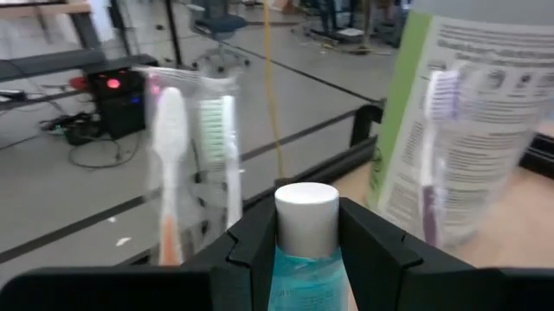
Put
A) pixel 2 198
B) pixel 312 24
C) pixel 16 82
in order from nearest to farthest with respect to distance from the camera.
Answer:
pixel 2 198
pixel 16 82
pixel 312 24

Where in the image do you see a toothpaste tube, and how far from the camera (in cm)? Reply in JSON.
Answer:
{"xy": [305, 250], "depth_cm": 9.0}

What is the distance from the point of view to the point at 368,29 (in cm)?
401.2

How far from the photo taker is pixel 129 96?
77.70 inches

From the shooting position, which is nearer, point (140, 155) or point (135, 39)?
point (140, 155)

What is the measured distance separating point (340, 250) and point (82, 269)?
0.08 m

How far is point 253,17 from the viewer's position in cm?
481.6

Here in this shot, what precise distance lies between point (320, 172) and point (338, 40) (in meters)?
4.29

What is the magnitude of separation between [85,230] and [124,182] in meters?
0.35

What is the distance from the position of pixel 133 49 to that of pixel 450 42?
125.50 inches

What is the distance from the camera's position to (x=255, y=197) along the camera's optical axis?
0.28m

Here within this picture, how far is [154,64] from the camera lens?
6.508 ft

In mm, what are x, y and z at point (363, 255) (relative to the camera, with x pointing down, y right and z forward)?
(27, 24, 79)

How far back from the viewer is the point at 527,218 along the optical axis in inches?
10.83

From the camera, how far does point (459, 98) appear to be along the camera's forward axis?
0.18 meters

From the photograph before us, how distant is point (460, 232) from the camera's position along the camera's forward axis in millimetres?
237

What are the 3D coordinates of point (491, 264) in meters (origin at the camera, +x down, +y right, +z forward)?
(0.090, 0.178, 0.233)

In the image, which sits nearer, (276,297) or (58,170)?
(276,297)
